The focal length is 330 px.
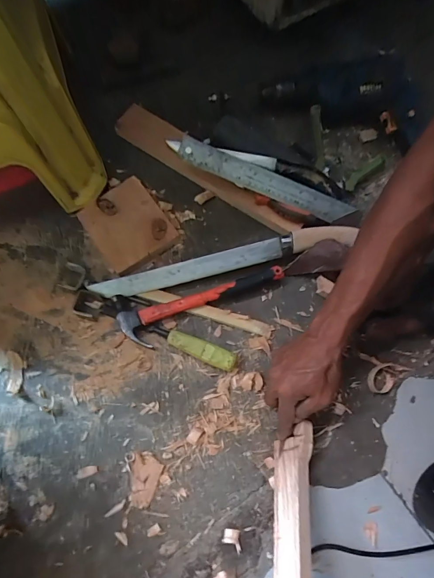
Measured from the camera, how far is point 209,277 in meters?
0.536

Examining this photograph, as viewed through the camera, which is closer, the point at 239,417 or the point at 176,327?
the point at 239,417

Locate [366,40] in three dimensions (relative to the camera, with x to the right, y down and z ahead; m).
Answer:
(0.324, -0.518, 0.837)

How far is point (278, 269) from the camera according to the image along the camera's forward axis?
0.529 meters

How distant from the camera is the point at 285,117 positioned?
65.2cm

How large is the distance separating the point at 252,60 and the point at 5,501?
0.848 metres

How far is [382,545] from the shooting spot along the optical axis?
1.275ft

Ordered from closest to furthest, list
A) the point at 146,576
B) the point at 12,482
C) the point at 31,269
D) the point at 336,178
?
the point at 146,576
the point at 12,482
the point at 31,269
the point at 336,178

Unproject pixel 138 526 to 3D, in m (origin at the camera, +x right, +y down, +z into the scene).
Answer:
(-0.111, 0.334, 0.406)

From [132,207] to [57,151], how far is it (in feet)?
0.399

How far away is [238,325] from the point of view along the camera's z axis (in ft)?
1.693

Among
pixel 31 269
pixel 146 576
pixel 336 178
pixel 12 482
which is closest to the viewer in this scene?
pixel 146 576

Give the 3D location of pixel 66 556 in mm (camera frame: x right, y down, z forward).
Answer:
(-208, 369, 389)

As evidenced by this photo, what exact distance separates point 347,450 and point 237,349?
0.725ft

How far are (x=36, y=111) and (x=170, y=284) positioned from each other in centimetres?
27.0

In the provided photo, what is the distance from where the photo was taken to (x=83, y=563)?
38.7 cm

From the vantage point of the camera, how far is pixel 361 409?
1.559 feet

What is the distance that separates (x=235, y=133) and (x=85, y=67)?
0.279m

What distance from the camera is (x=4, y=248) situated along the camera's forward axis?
56.5 centimetres

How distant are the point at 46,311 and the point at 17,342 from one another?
0.064m

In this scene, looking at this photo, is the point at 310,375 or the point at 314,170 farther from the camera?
the point at 314,170

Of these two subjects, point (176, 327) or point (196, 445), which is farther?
point (176, 327)

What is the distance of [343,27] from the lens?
2.554 ft
